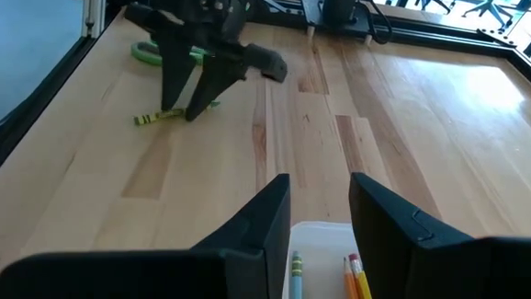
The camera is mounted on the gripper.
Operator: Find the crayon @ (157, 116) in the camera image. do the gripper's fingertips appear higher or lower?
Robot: The gripper's fingertips are lower in the camera image.
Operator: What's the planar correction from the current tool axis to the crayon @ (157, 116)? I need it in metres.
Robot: Shift 0.152 metres to the left and 0.037 metres down.
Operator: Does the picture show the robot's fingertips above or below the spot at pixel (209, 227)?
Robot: In the picture, the robot's fingertips are above the spot at pixel (209, 227).
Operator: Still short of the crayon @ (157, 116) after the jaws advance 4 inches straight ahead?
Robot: Yes.
